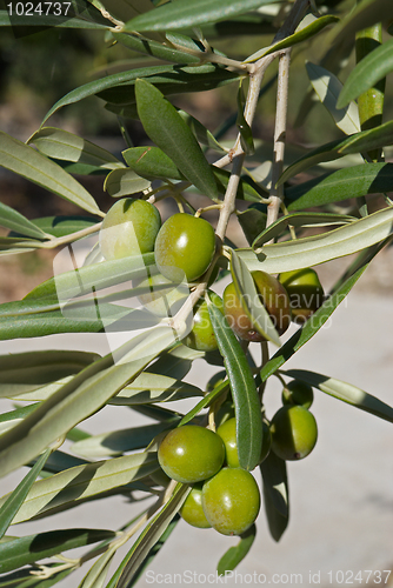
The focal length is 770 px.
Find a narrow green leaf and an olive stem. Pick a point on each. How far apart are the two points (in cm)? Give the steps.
Narrow green leaf: at (240, 391), depth ≈ 23.4 cm
Olive stem: at (280, 138), depth ≈ 27.0 cm
Offset across the image ≈ 8.6 cm
Depth offset = 27.0 − 23.4 = 3.6 cm
Total distance = √(offset across the image² + depth offset²) = √(8.6² + 3.6²) = 9.3 cm
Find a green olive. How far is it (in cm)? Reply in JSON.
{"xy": [268, 300], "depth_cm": 23.1}
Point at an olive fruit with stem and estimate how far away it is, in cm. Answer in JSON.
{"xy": [185, 247], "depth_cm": 22.9}
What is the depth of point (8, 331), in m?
0.229
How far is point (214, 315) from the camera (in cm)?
23.9
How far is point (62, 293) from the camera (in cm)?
23.3
